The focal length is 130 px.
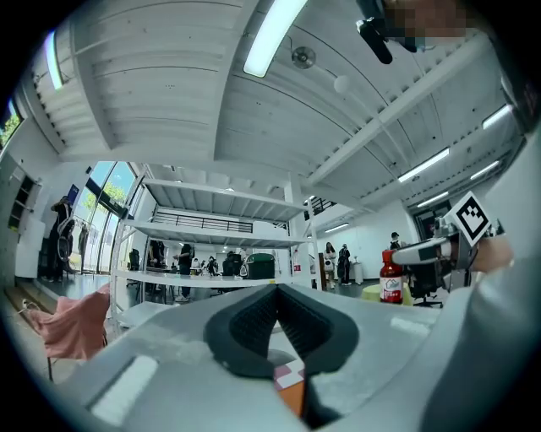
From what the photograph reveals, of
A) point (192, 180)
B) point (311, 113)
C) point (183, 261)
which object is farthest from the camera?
point (192, 180)

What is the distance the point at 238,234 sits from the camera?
3.605ft

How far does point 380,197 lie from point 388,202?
3.724 ft

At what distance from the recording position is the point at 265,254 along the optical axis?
4.030 feet

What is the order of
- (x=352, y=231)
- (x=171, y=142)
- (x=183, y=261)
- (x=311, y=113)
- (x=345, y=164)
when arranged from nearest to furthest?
(x=311, y=113) → (x=171, y=142) → (x=345, y=164) → (x=183, y=261) → (x=352, y=231)

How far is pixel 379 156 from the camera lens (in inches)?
70.60

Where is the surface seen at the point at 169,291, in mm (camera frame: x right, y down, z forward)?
(-2738, 1916, 2534)

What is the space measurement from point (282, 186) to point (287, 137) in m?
0.91

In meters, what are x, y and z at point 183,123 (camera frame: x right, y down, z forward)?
(-1.203, -1.279, 1.246)

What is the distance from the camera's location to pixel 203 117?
1243 millimetres

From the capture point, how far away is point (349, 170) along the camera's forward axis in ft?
7.29

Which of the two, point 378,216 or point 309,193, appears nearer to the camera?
point 309,193

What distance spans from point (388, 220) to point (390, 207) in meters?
0.42

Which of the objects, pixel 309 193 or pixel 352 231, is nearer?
pixel 309 193

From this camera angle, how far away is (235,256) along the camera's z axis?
251.8 centimetres

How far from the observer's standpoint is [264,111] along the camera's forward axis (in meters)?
1.27

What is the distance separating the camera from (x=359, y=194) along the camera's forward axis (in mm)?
3071

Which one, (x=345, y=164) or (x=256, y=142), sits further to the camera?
(x=345, y=164)

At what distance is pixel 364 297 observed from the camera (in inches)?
47.76

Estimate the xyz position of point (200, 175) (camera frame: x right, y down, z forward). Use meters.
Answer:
(-3.642, -2.180, 5.713)

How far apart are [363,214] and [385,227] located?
37.01 inches

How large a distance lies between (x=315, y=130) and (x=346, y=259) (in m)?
4.02

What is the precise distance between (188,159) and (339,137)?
229.5 cm
